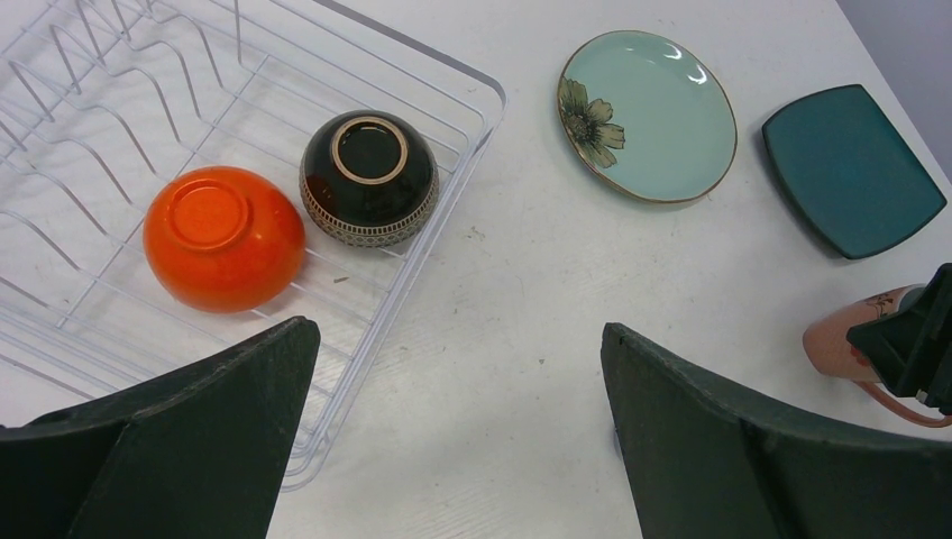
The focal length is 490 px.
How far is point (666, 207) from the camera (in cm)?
49.1
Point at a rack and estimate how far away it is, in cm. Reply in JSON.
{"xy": [156, 89], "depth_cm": 41.5}
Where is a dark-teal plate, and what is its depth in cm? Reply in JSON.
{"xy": [858, 184], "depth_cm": 52.4}
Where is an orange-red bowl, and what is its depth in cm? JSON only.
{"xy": [222, 229], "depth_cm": 31.5}
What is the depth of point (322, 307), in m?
0.399
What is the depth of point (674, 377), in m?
0.096
